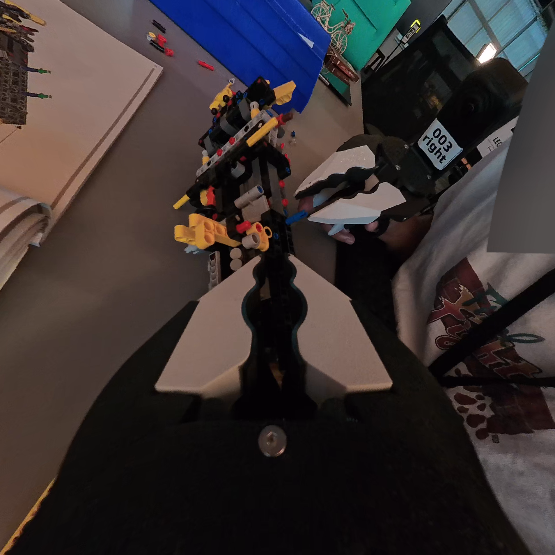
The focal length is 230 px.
**Which is more close to camera, the point at (519, 51) or the point at (287, 74)?**
the point at (287, 74)

**The point at (391, 292) or the point at (100, 90), which one's closer?**
the point at (100, 90)

**Looking at this photo, is the point at (21, 226) or the point at (252, 301) farther from where the picture was taken?**
the point at (21, 226)

**Roughly how far is the point at (21, 226) from the point at (391, 292) in the actual scene?**
374 mm

**Distance of the point at (482, 14) from the lens?**
4465 mm

